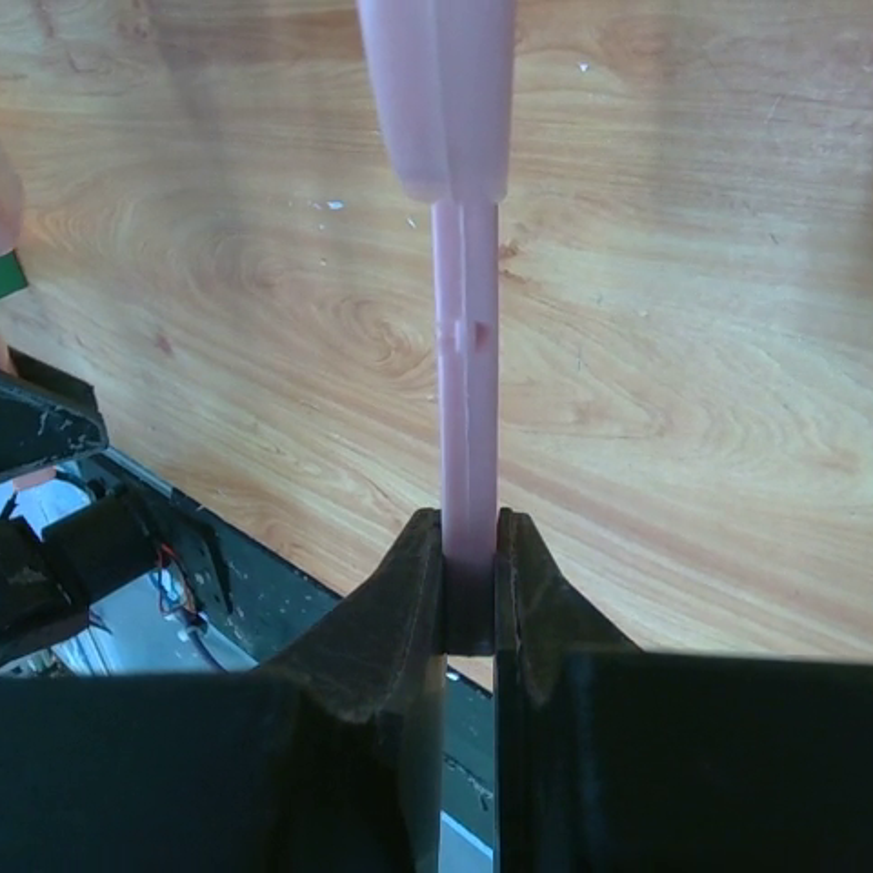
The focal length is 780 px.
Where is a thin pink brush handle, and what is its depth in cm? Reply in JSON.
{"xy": [464, 222], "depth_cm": 10.4}
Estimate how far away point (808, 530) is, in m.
0.202
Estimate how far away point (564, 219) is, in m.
0.212
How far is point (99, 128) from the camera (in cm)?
37.2
